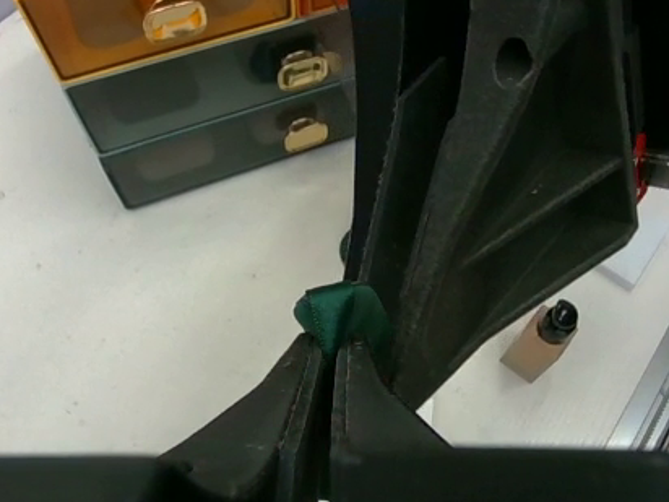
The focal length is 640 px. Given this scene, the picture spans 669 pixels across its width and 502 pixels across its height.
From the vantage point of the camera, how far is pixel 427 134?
153mm

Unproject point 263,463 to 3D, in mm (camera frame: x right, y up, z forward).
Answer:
(-8, -24, 72)

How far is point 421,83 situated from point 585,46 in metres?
0.04

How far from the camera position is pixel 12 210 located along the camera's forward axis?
0.56m

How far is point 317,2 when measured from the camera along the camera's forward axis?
442mm

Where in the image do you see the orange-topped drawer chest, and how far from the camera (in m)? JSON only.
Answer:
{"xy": [181, 36], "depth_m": 0.410}

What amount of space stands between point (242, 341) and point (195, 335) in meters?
0.04

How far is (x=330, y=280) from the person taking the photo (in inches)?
21.04

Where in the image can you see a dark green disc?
(345, 247)

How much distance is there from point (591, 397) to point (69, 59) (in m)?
0.45

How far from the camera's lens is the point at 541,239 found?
0.16 metres

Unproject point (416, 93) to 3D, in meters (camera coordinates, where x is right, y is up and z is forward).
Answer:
(0.019, 0.036, 0.147)

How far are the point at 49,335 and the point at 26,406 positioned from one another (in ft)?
0.19

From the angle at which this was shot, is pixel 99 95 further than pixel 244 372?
No

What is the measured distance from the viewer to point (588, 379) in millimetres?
498

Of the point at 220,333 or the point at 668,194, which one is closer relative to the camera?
the point at 220,333

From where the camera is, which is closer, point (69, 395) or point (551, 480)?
point (551, 480)

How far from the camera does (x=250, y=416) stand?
93 mm

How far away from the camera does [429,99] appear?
150mm
